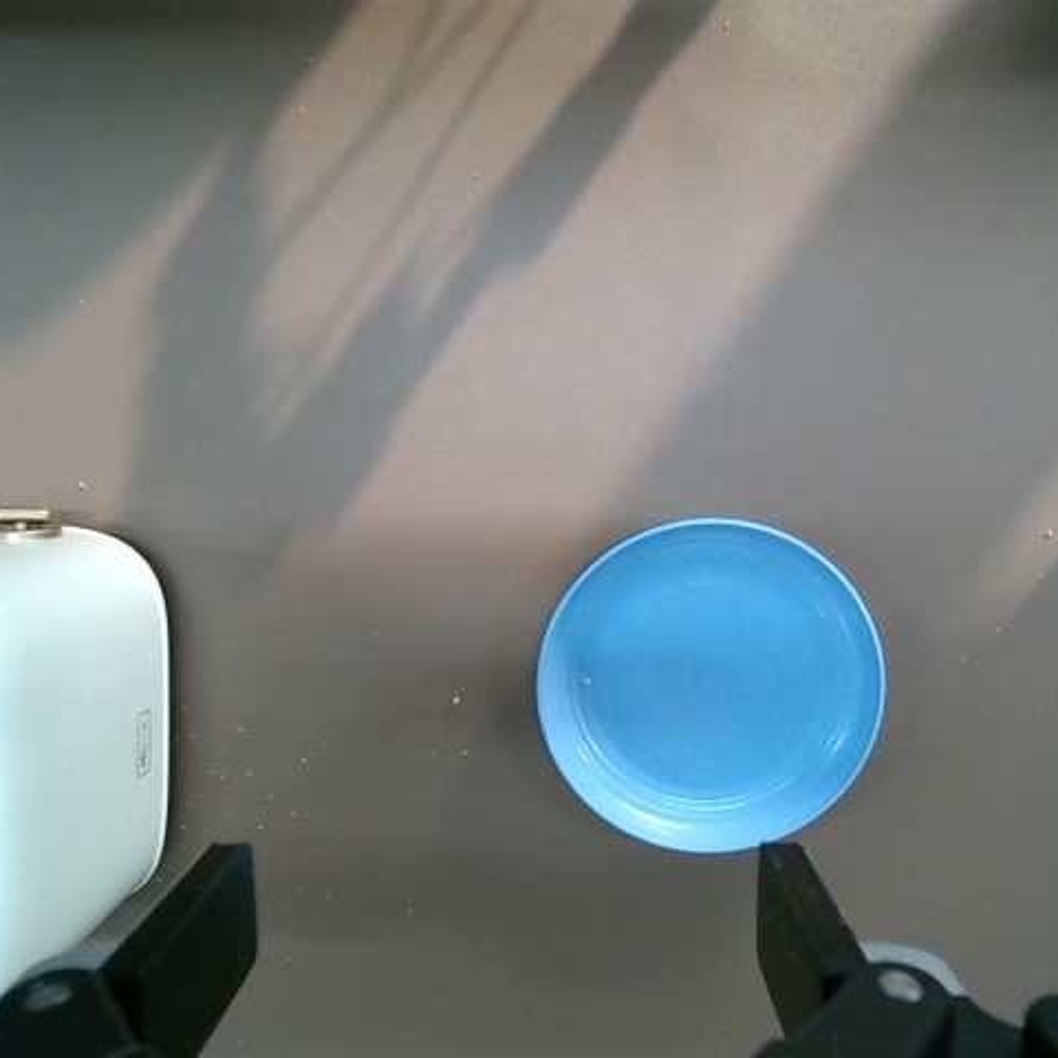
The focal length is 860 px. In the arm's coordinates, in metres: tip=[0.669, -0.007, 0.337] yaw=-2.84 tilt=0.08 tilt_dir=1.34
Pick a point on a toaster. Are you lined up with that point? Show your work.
Toaster: at (9, 644)
Going straight down, the gripper lands at: (569, 551)
Offset right in the image ≈ -0.244 m
Offset up in the image ≈ -0.013 m
Image right, in the arm's axes = (cos(yaw), sin(yaw)) = (cos(-2.84), sin(-2.84)) = (-0.955, -0.297)
Image up, in the arm's axes = (-sin(yaw), cos(yaw)) = (0.297, -0.955)
Move = offset right · image right + offset up · image up = -0.244 · (-0.955, -0.297) + (-0.013) · (0.297, -0.955) = (0.229, 0.085) m
Goal = tip + move = (0.669, -0.007) + (0.229, 0.085) = (0.898, 0.078) m
Distance to move = √(0.229² + 0.085²) = 0.244 m
Lined up (within 0.02 m)? 0.244 ≥ 0.02, so no
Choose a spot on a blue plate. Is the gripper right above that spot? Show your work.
Blue plate: at (710, 677)
Going straight down, the gripper lands at: (569, 551)
Offset right in the image ≈ 0.083 m
Offset up in the image ≈ -0.076 m
Image right, in the arm's axes = (cos(yaw), sin(yaw)) = (cos(-2.84), sin(-2.84)) = (-0.955, -0.297)
Image up, in the arm's axes = (-sin(yaw), cos(yaw)) = (0.297, -0.955)
Move = offset right · image right + offset up · image up = 0.083 · (-0.955, -0.297) + (-0.076) · (0.297, -0.955) = (-0.102, 0.048) m
Goal = tip + move = (0.669, -0.007) + (-0.102, 0.048) = (0.567, 0.041) m
Distance to move = √((-0.102)² + 0.048²) = 0.113 m
Lined up (within 0.02 m)? 0.113 ≥ 0.02, so no
